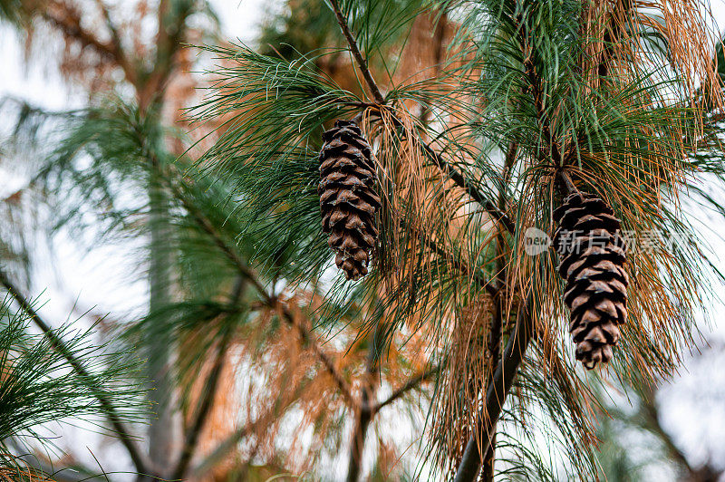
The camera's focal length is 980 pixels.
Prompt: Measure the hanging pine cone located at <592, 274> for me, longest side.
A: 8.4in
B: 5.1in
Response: B

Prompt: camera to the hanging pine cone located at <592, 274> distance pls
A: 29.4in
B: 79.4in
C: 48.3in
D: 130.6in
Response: A

